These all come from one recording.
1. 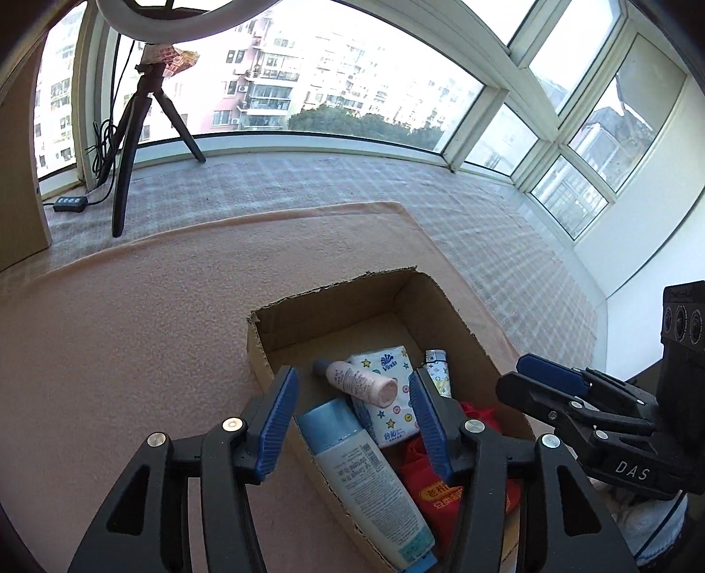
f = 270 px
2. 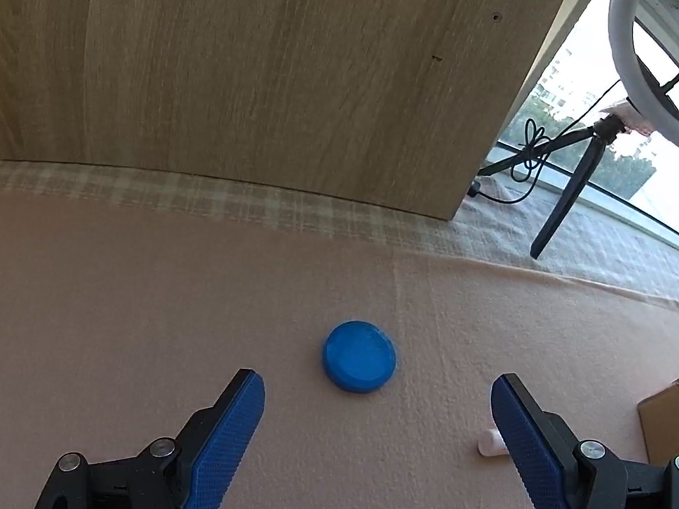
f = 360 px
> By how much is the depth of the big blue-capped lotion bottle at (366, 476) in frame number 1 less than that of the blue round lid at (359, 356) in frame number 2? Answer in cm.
8.4 centimeters.
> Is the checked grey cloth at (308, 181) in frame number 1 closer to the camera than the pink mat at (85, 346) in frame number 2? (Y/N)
N.
